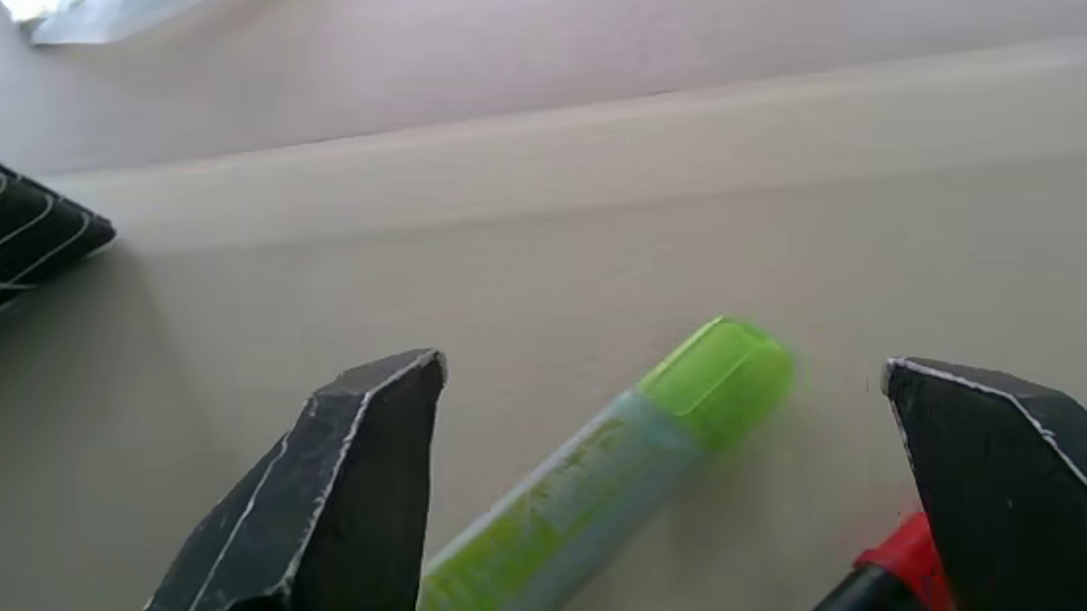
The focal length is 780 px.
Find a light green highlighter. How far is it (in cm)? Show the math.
Location: (501, 578)
Opposite edges: (543, 463), (619, 544)
Apparent size = sqrt((619 - 543)**2 + (544 - 463)**2) = 111 px
True size ~ 2.2 cm
Depth = focal length * true size / apparent size = 780 * 2.2 / 111 = 15.5 cm
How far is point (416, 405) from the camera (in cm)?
8.9
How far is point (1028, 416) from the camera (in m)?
0.07
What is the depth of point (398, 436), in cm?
8.2
